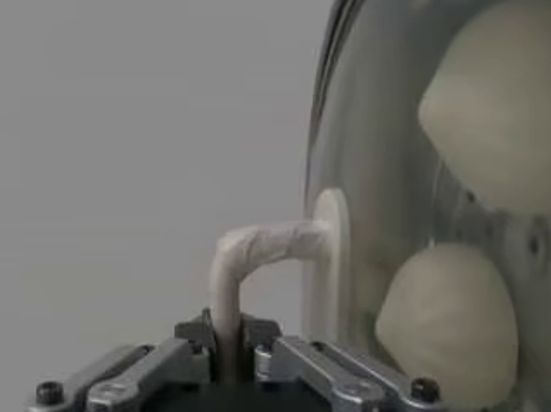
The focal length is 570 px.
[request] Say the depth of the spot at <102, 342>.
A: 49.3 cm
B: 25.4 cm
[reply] A
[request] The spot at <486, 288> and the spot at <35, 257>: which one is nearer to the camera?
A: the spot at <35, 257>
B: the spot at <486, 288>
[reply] B
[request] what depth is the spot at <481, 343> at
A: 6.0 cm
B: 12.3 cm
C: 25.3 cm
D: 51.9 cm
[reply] C
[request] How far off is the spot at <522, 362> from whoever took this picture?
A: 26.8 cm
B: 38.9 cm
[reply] A
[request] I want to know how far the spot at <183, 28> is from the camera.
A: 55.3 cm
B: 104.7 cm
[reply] A
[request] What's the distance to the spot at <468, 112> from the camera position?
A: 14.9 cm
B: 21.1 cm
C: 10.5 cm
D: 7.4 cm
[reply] B
